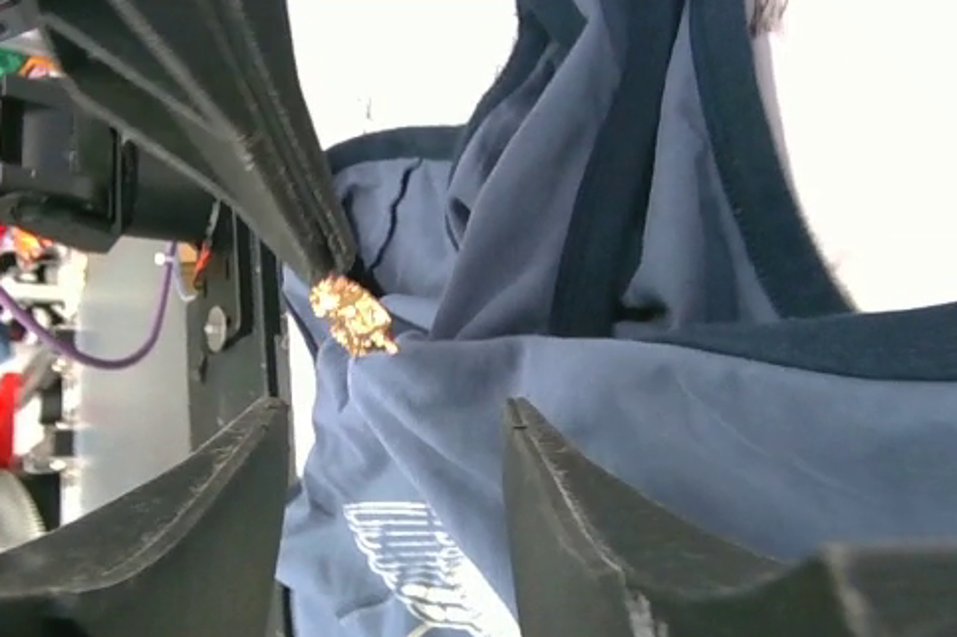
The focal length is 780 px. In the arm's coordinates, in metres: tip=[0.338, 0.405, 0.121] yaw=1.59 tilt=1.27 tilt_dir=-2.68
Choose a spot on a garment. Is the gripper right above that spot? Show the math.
Garment: at (592, 251)
Going straight down, the gripper lands at: (706, 423)
Gap right in the picture ≈ -0.013 m
Gap up in the picture ≈ 0.045 m
Picture right, in the arm's axes = (cos(yaw), sin(yaw)) = (cos(1.59), sin(1.59)) = (-0.019, 1.000)
Picture up, in the arm's axes = (-sin(yaw), cos(yaw)) = (-1.000, -0.019)
Move = gap right * picture right + gap up * picture up = -0.013 * (-0.019, 1.000) + 0.045 * (-1.000, -0.019) = (-0.045, -0.014) m
New position = tip + move = (0.338, 0.405) + (-0.045, -0.014) = (0.293, 0.391) m
Length of the move = sqrt((-0.045)^2 + (-0.014)^2) = 0.047 m
Lined up (within 0.02 m)? 0.047 >= 0.02, so no
